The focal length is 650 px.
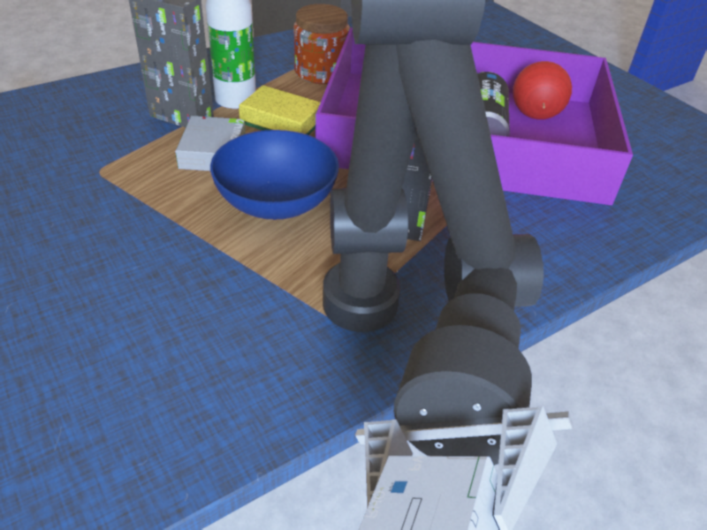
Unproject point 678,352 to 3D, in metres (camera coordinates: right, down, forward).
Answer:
(0.890, 0.239, 1.784)

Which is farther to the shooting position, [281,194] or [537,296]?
[281,194]

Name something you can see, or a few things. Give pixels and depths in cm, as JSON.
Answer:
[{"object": "jar", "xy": [318, 41], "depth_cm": 95.3}, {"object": "bowl", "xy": [274, 173], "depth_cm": 81.7}, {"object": "sponge", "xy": [278, 111], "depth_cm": 88.1}, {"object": "box", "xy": [205, 140], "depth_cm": 82.7}]

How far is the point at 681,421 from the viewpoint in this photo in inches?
63.71

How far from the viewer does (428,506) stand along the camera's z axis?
1.057 ft

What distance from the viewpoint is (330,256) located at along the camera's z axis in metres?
0.722

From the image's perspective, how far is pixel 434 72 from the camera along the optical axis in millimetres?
370

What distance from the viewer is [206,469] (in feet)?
1.736

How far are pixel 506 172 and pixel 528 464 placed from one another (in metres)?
0.526

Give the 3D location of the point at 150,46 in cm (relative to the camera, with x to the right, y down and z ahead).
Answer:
(-25.9, -28.0, 83.3)

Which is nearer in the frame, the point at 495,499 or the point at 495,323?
the point at 495,499

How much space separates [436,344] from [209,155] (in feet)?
1.652

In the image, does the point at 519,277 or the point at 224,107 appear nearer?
the point at 519,277

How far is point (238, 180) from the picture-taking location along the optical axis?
0.794 metres

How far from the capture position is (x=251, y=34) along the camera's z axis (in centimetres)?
89.1

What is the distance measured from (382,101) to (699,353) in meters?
1.693

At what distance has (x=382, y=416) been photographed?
22.85 inches

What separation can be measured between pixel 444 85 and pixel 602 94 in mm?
646
